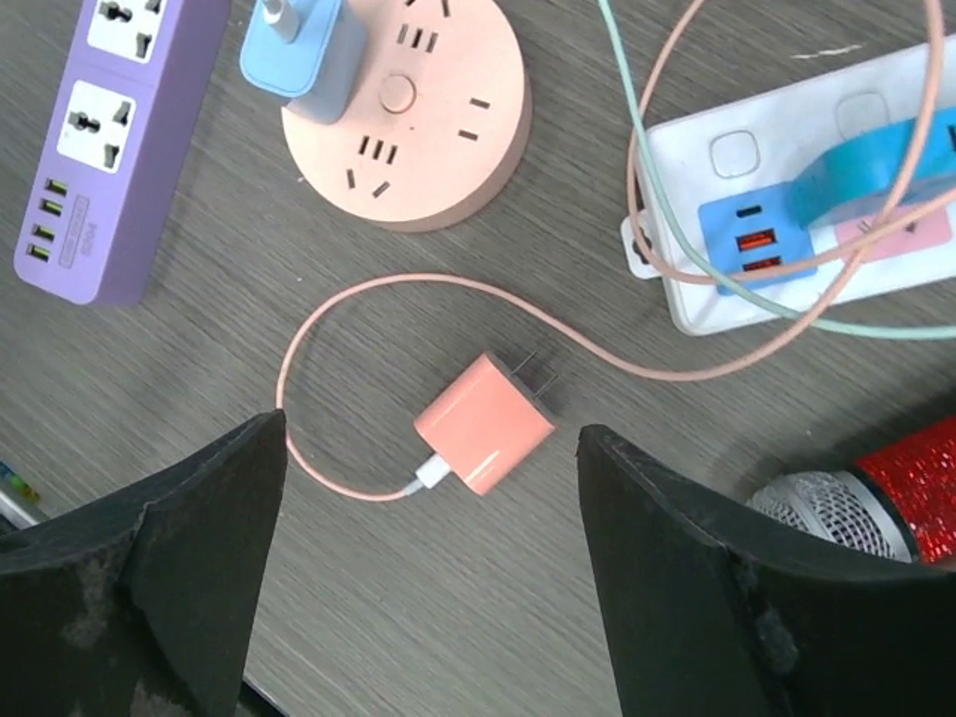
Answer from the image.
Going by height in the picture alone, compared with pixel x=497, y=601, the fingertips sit higher.
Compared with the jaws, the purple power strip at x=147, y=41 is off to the left.
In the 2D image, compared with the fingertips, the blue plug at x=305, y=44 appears higher.
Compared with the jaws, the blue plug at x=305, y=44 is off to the left.
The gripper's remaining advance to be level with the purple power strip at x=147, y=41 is 20.1 centimetres.
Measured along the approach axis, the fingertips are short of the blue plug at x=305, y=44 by 13.5 centimetres.
